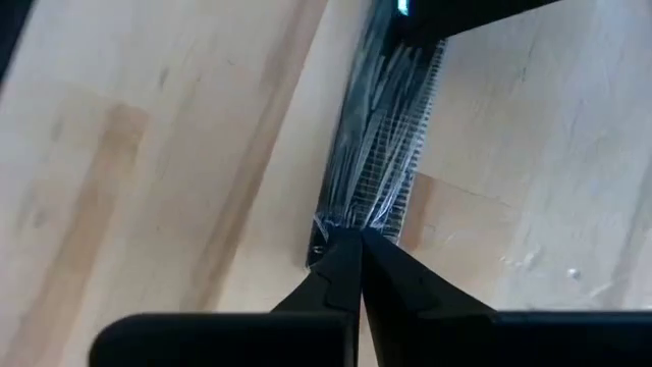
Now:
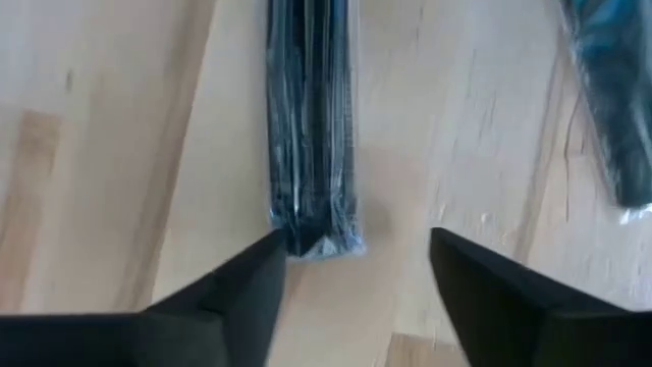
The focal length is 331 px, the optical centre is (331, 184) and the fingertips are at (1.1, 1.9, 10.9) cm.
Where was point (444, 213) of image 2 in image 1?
[532, 263]
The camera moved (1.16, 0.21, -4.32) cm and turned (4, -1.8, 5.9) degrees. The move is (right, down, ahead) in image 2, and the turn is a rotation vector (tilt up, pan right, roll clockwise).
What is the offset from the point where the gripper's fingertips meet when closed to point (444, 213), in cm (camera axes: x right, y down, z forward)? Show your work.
In image 1: (532, 263)
Lens distortion: small
Without the rotation = (532, 263) rotated by (-4, 1.8, -5.9) degrees = (559, 267)
Disparity in x = 559 - 444 = 115 px
Pixels from centre = 559 - 331 = 228 px
Depth = (focal length * move right - pixels from centre * move ahead) / disparity = (331 * 1.16 - 228 * (-4.32)) / 115 = (383.96 - (-984.96)) / 115 = 1368.92 / 115 = 11.9 cm
Right of the camera = (x - centre x) * depth / focal length = (444 - 331) * 11.9 / 331 = 4.1 cm
Down from the camera = (y - centre y) * depth / focal length = (213 - 184) * 11.9 / 331 = 1.0 cm
From the fingertips = (right, down, depth) - fingertips = (4.1, 1.0, 11.9) - (1.1, 1.9, 10.9) = (3.0, -0.9, 1.0) cm
Between the fingers? maybe
